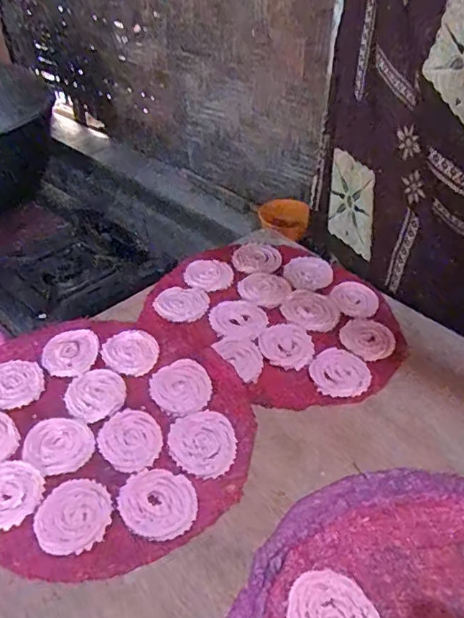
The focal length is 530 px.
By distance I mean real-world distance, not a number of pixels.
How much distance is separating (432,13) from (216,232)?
2.160 ft

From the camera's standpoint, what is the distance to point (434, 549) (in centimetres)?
52.1

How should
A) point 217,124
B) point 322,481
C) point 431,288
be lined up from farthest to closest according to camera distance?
point 217,124
point 431,288
point 322,481

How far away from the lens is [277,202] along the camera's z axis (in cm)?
110.9

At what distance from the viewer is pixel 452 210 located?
27.91 inches

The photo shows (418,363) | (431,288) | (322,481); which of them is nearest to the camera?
(322,481)

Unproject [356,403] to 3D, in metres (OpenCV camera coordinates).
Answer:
(0.152, 0.115, 0.657)

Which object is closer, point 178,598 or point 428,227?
point 178,598

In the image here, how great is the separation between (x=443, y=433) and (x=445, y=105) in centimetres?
39.3

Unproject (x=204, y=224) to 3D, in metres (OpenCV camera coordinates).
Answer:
(-0.064, -0.195, 1.203)

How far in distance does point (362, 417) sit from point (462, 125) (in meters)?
0.373

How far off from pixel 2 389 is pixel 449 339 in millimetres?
588

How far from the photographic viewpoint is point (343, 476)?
0.589 metres

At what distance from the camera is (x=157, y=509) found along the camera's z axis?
54.1cm

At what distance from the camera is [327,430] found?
63.0cm

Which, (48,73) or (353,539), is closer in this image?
(353,539)

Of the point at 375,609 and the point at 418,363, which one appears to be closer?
the point at 375,609

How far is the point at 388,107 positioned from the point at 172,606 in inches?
24.93

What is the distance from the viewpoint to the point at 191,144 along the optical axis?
124.3 centimetres

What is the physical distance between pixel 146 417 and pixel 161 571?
0.170 meters

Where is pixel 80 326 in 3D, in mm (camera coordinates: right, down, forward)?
(-206, 23, 710)

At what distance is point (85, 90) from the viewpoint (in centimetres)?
151.5

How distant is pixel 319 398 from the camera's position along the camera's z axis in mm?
659
